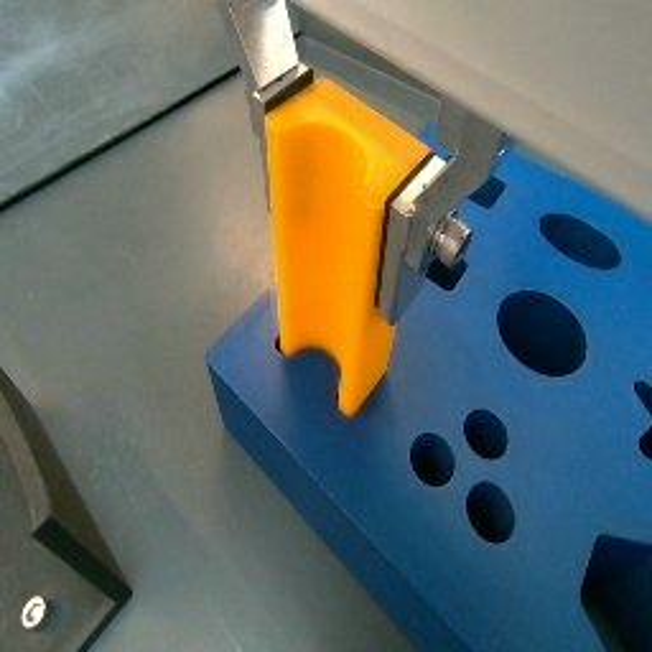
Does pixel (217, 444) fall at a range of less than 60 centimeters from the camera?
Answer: yes
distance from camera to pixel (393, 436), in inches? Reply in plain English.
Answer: The distance between the lens and pixel (393, 436) is 7 inches.
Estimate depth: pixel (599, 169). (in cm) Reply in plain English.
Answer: The range from the camera to pixel (599, 169) is 6 centimeters.
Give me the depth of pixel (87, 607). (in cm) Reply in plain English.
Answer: Relative to the camera, pixel (87, 607) sits at a depth of 18 centimeters.
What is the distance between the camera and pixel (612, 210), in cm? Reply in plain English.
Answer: The range from the camera to pixel (612, 210) is 24 centimeters.
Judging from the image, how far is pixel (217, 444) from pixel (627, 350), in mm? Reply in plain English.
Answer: distance from pixel (217, 444) to pixel (627, 350) is roughly 214 millimeters
